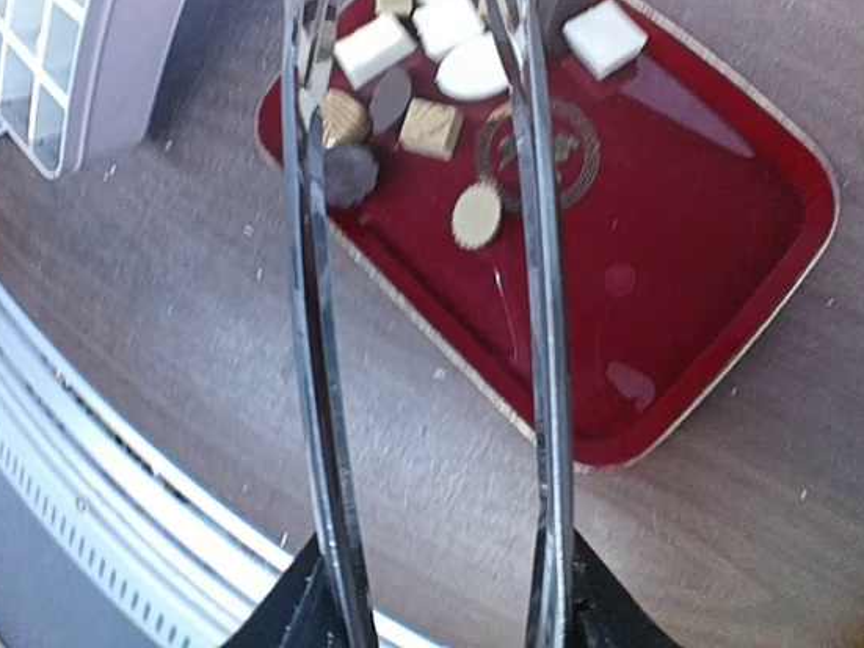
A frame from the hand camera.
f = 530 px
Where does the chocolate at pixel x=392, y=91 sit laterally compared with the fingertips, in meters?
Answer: left 0.02 meters
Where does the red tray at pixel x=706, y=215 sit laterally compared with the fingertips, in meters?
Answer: right 0.11 meters
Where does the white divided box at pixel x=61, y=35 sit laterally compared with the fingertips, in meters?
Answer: left 0.19 meters
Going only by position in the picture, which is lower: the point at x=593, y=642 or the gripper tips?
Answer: the point at x=593, y=642
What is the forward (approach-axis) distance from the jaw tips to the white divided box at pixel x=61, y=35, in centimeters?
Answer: approximately 17 centimeters
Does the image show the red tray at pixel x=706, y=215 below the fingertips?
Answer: no
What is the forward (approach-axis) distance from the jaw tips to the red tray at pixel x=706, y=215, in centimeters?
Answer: approximately 14 centimeters
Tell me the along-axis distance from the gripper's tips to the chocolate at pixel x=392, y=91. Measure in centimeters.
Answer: approximately 18 centimeters
